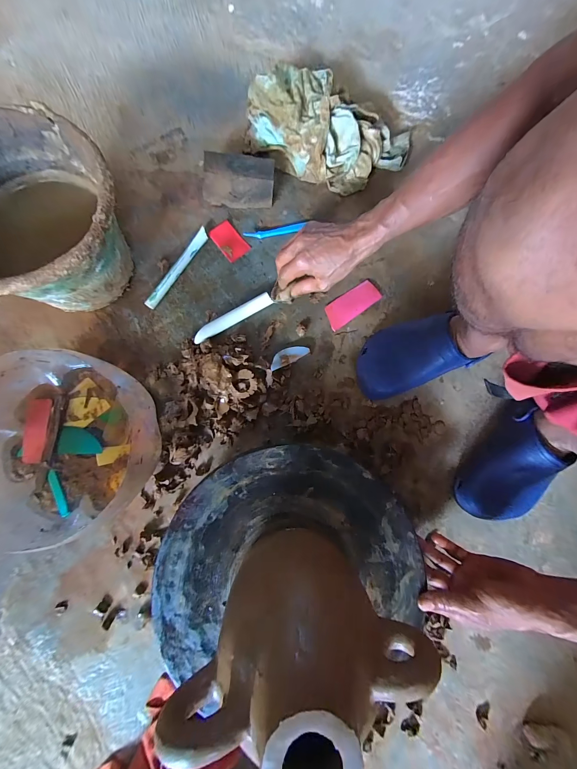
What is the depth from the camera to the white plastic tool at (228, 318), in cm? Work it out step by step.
Opposite edges: (193, 339), (271, 297)
Physical size parallel to the image plane ≈ 15.2 cm
Size in pixels = sqrt((271 - 193)^2 + (339 - 297)^2) = 89 px
Focal length ≈ 280 px
Distance from the camera = focal length * physical size / size in pixels = 280 * 15.2 / 89 = 47.8 cm
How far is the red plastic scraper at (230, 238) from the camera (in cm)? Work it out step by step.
Opposite edges: (216, 225), (242, 257)
Physical size parallel to the image plane ≈ 7.5 cm
Size in pixels = sqrt((242 - 216)^2 + (257 - 225)^2) = 41 px
Distance from the camera = focal length * physical size / size in pixels = 280 * 7.5 / 41 = 51.2 cm
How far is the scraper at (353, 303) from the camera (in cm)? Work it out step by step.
Opposite edges: (328, 321), (376, 286)
Physical size parallel to the image plane ≈ 10.8 cm
Size in pixels = sqrt((376 - 328)^2 + (321 - 286)^2) = 59 px
Distance from the camera = focal length * physical size / size in pixels = 280 * 10.8 / 59 = 51.3 cm
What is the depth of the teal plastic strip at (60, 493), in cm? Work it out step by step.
Opposite edges: (49, 469), (66, 517)
Physical size parallel to the image plane ≈ 7.5 cm
Size in pixels = sqrt((66 - 49)^2 + (517 - 469)^2) = 51 px
Distance from the camera = focal length * physical size / size in pixels = 280 * 7.5 / 51 = 41.2 cm
